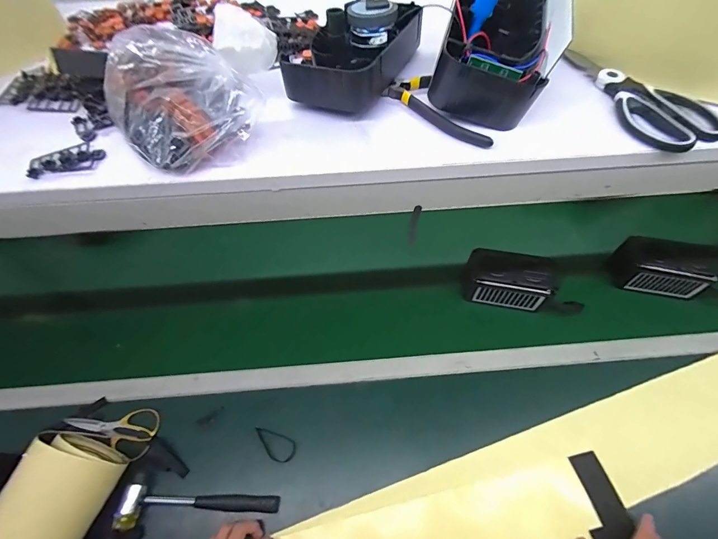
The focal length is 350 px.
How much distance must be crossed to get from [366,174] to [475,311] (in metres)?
0.702

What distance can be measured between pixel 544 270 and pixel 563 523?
0.434 metres

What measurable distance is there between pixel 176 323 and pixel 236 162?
29.09 inches

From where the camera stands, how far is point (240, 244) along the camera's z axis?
97.2 cm

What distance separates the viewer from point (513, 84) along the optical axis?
0.972 ft

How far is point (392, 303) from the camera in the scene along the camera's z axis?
0.891 m

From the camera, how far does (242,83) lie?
0.313 meters

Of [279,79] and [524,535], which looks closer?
[279,79]

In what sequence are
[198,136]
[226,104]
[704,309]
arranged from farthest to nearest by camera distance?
[704,309], [226,104], [198,136]

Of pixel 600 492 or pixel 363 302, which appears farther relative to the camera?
pixel 363 302

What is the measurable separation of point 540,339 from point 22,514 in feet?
3.489

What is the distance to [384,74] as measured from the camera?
33.5 centimetres

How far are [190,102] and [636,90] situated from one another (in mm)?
430

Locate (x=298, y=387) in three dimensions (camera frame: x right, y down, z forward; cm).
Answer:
(-12.1, 23.6, 69.4)

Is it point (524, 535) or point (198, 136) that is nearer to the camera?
point (198, 136)

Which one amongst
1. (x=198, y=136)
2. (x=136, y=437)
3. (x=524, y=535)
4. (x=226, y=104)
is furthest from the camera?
(x=136, y=437)

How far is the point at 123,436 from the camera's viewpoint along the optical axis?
2.154ft

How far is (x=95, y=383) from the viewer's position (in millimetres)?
704

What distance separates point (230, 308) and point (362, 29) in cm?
72.5

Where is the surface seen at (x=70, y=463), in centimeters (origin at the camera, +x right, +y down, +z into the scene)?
(-47.3, 31.8, 57.0)

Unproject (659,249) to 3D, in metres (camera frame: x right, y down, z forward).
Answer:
(0.668, -0.045, 0.774)

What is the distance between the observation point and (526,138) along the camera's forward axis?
31.9 centimetres

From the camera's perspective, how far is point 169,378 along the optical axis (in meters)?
0.714
